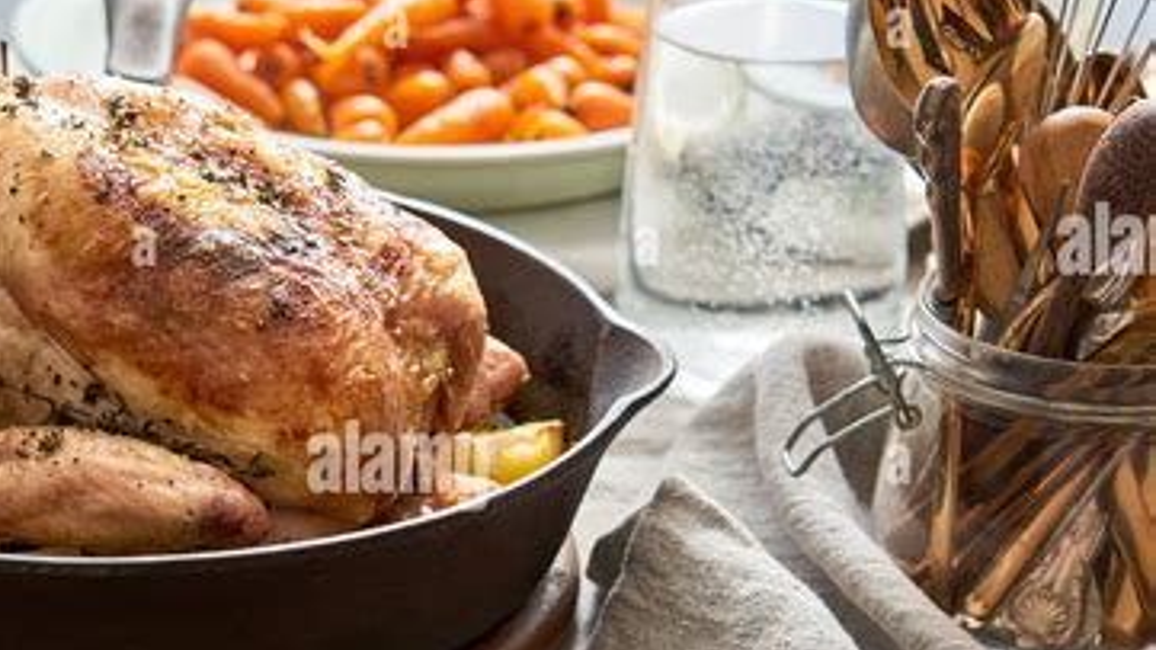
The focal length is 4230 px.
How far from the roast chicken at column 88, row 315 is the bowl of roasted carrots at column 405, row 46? 0.47 metres
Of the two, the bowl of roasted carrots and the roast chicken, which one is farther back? the bowl of roasted carrots
